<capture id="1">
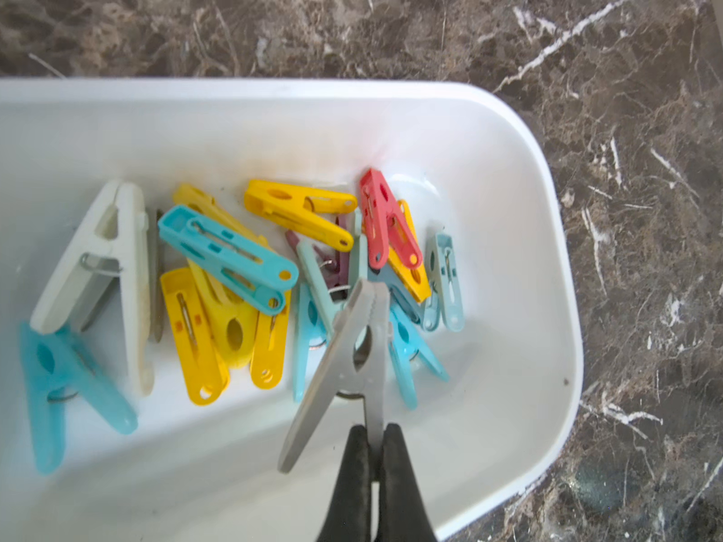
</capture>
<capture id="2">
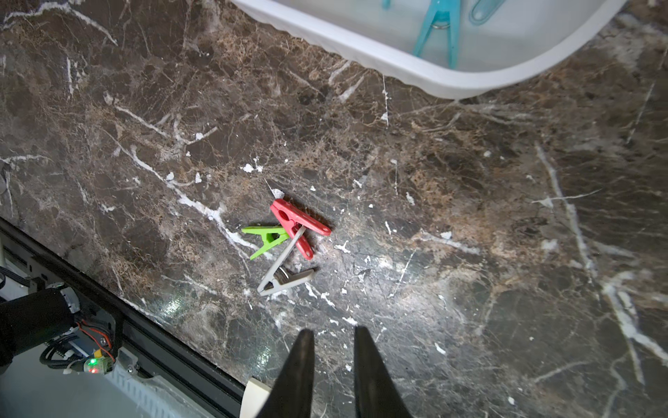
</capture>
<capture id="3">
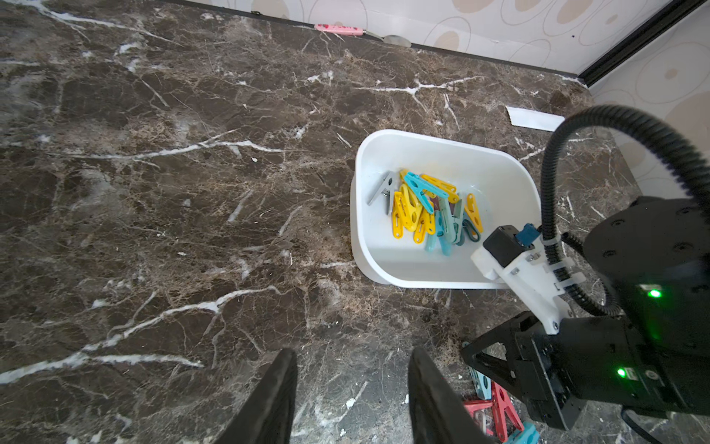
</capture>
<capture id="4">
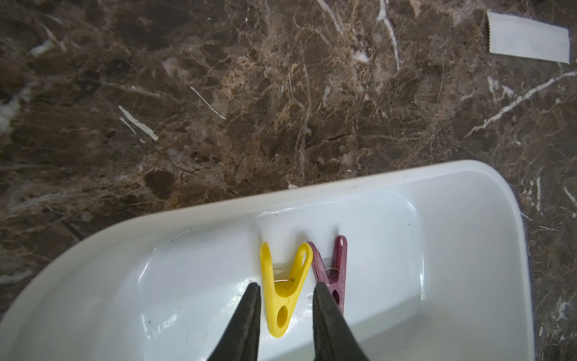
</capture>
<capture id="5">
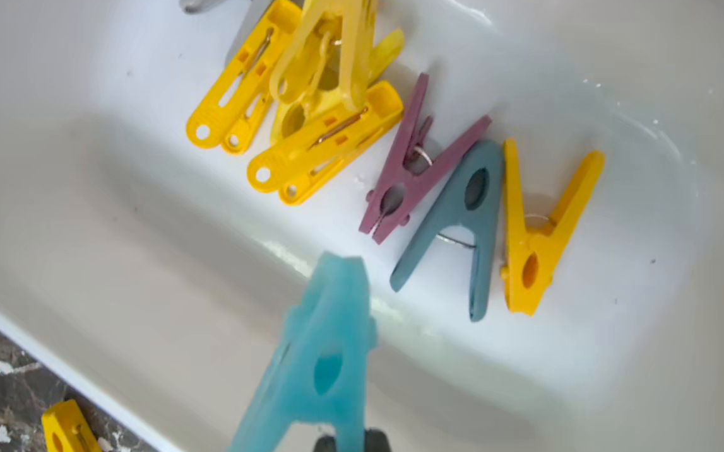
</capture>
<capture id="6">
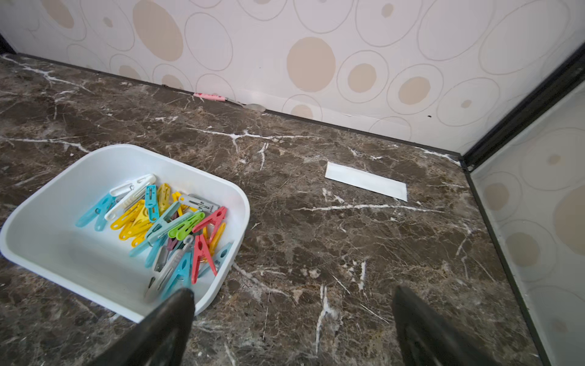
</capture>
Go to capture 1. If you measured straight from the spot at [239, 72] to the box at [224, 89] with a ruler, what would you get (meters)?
Somewhere around 0.082 m.

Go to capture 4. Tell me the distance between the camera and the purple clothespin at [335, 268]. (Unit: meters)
0.149 m.

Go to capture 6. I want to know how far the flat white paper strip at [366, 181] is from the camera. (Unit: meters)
0.396 m, roughly.

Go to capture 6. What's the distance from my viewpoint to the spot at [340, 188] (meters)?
Estimated at 0.383 m.

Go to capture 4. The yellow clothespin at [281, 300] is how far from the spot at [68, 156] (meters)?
Just about 0.144 m.

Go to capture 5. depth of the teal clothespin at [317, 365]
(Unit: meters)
The depth is 0.077 m.

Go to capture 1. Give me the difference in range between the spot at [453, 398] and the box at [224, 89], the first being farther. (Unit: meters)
About 0.084 m.

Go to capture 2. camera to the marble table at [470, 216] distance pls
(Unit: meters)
About 0.166 m from the camera.

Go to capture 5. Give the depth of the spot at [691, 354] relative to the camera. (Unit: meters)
Depth: 0.131 m.

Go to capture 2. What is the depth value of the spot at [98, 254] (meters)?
It's roughly 0.314 m from the lens.

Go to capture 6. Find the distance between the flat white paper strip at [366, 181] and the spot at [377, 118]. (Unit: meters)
The distance is about 0.180 m.

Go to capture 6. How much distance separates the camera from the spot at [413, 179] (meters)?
Roughly 0.416 m from the viewpoint.

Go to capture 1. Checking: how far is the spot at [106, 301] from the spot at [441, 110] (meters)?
Close to 0.164 m.

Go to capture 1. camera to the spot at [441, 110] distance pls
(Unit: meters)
Maybe 0.131 m.

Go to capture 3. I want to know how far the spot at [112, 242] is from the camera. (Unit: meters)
About 0.227 m.

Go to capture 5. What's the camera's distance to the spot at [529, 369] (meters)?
It's about 0.165 m away.

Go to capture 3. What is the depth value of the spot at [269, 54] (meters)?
Close to 0.345 m.

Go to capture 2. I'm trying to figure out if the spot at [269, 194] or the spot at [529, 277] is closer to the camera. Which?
The spot at [529, 277], by the look of it.

